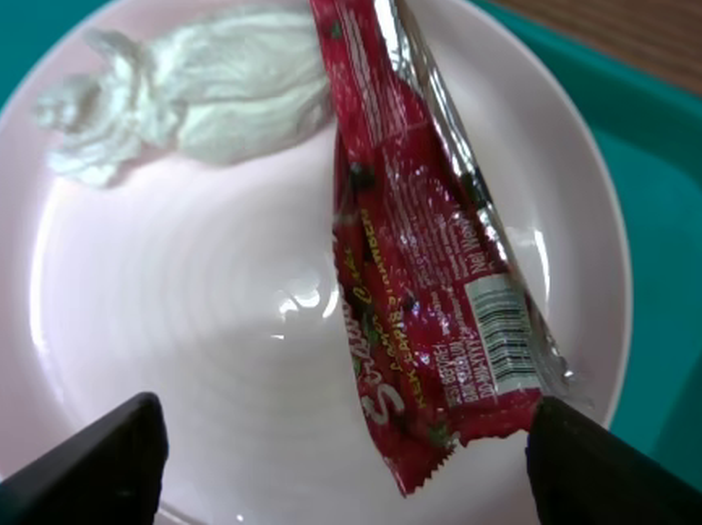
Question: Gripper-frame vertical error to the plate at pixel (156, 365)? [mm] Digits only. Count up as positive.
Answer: -33

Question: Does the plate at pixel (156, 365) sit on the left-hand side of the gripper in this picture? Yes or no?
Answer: Yes.

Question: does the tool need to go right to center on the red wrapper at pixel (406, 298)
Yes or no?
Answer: Yes.

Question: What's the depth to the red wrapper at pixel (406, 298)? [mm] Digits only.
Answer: 143

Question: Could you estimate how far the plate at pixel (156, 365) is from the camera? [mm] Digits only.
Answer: 161

